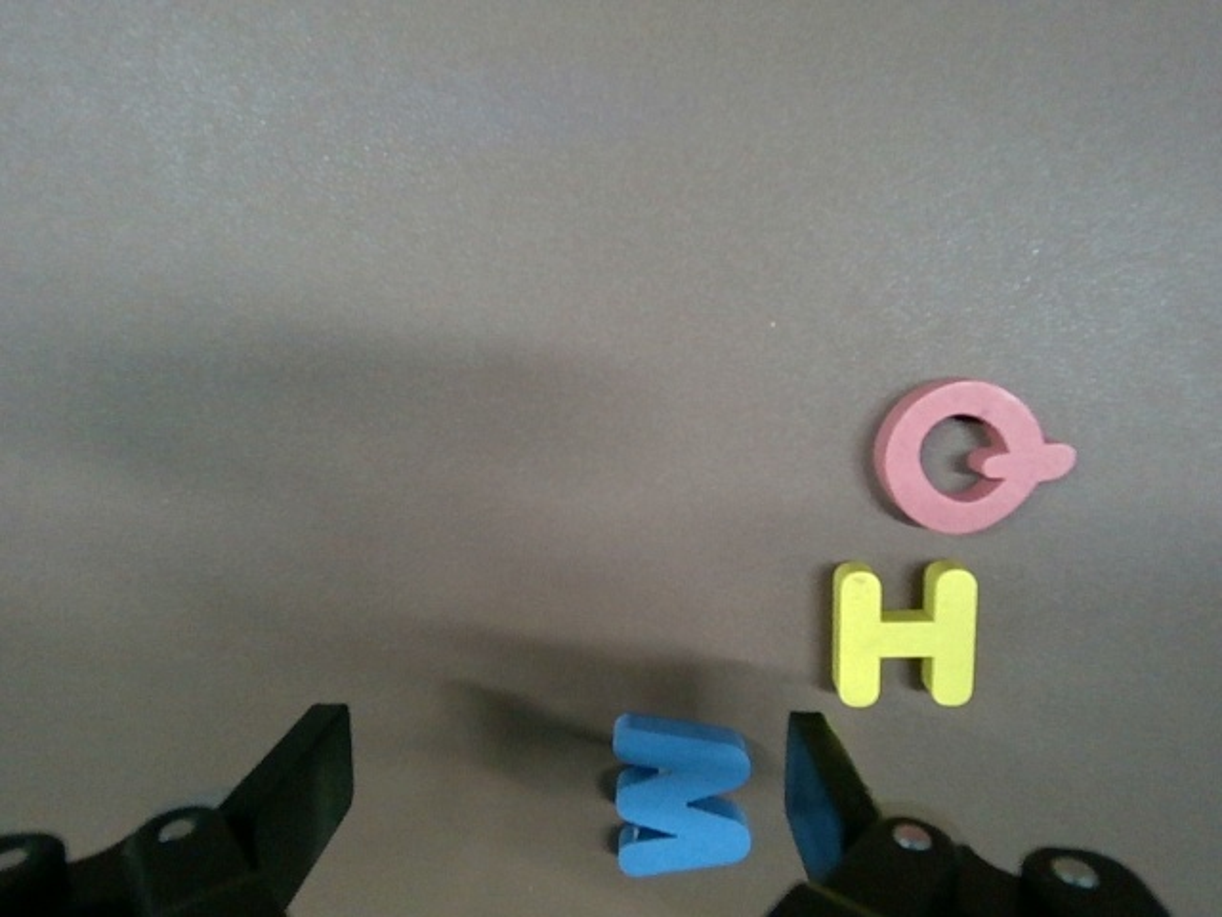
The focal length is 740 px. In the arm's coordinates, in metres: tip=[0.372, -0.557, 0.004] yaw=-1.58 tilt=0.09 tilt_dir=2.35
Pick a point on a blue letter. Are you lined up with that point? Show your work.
Blue letter: at (678, 795)
Spot straight below the gripper: (575, 726)
Error right in the image ≈ 0.023 m
Error up in the image ≈ -0.011 m
Image right, in the arm's axes = (cos(yaw), sin(yaw)) = (cos(-1.58), sin(-1.58)) = (-0.009, -1.000)
Image up, in the arm's axes = (-sin(yaw), cos(yaw)) = (1.000, -0.009)
Move = error right × image right + error up × image up = 0.023 × (-0.009, -1.000) + (-0.011) × (1.000, -0.009) = (-0.011, -0.023) m
New position = tip + move = (0.372, -0.557) + (-0.011, -0.023) = (0.361, -0.580) m
Length of the move = √((-0.011)² + (-0.023)²) = 0.025 m
Lined up (within 0.02 m)? 0.025 ≥ 0.02, so no
